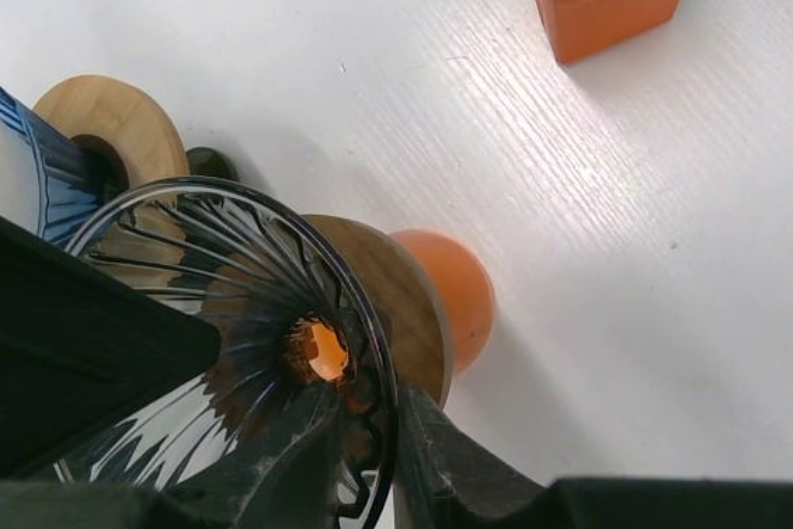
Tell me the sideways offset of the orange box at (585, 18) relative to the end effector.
Right: 9.2 cm.
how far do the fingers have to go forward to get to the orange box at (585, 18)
16.7 cm.
